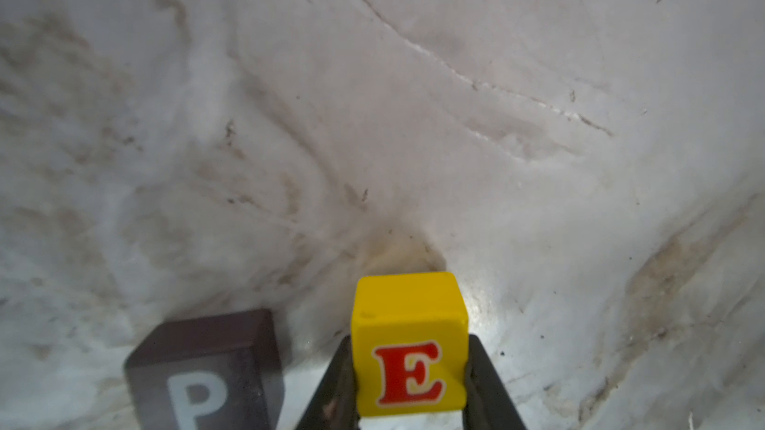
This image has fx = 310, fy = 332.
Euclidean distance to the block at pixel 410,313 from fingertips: 26 mm
